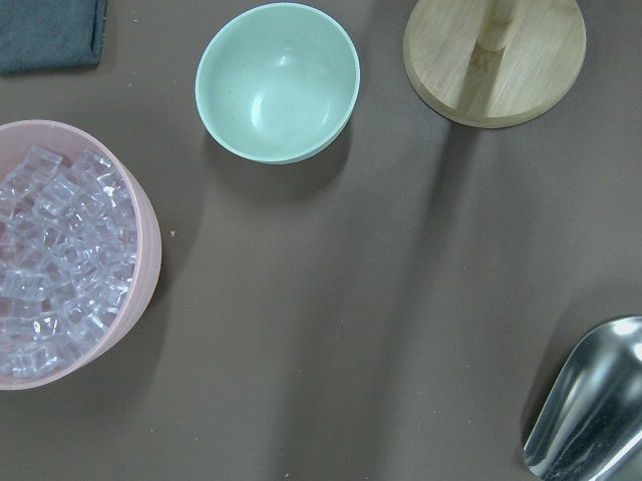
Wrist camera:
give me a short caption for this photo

a pink tub of clear ice-like cubes, a mint green bowl and a metal scoop on a gray-brown table.

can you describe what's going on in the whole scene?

it's a view down onto a gray-brown tabletop with a pink container full of clear cubes on the left and an empty mint green bowl near the top. a round wooden base with a post is at the top right, and a shiny metal scoop is at the lower right. a folded dark blue-gray cloth sits in the top left corner.

depth of the spot at pixel x=58, y=424

around 41.5 centimeters

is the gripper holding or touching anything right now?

no gripper is visible in the shot, and nothing can be seen being held.

Compare the depth of the metal scoop at x=592, y=406 and the spot at pixel x=199, y=29. Which is farther?

the spot at pixel x=199, y=29

